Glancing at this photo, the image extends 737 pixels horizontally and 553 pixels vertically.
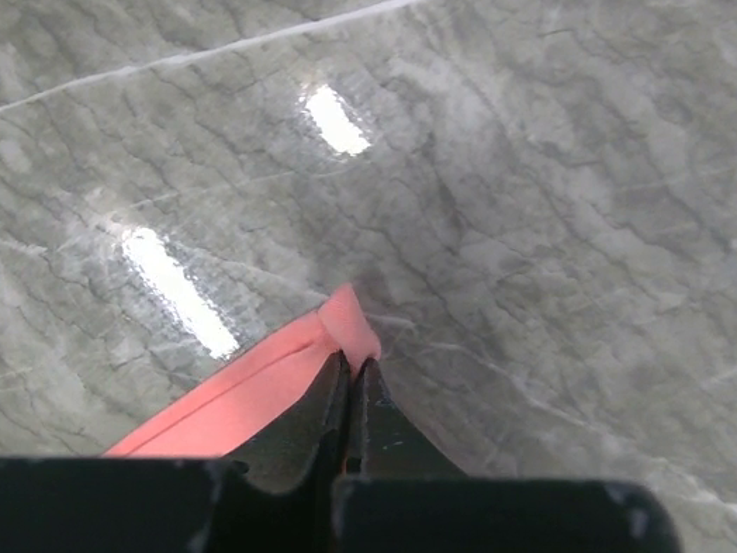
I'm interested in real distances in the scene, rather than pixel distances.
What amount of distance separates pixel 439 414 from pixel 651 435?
0.212ft

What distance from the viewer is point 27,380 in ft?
0.533

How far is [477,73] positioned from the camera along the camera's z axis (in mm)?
146

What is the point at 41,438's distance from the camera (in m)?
0.165

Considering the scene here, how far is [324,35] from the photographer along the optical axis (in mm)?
146

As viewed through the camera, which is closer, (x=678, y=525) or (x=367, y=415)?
(x=367, y=415)

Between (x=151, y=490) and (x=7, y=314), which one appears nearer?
(x=151, y=490)

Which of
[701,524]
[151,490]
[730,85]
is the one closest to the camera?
[151,490]

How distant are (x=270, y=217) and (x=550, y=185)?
7.7 cm

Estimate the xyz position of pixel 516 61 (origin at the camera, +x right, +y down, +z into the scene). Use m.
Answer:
(0.039, -0.056, 0.145)

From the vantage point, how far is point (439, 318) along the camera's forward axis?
0.157 meters

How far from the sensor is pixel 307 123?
5.87 inches

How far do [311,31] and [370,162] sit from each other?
1.44 inches

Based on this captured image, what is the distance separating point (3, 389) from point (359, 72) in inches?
5.45

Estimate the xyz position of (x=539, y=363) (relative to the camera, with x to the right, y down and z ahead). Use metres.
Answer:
(0.050, 0.025, 0.158)

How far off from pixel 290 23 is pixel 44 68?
6.7cm

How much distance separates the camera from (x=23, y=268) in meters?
0.157

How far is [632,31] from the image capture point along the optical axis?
5.65 inches

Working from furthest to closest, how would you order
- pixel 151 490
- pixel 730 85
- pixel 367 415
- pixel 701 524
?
pixel 701 524
pixel 730 85
pixel 367 415
pixel 151 490

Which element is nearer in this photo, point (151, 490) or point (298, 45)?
point (151, 490)

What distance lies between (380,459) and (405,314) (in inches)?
3.15

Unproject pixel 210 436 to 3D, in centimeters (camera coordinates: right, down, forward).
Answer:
(-4.7, 4.8, 16.3)

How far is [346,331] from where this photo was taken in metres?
0.156
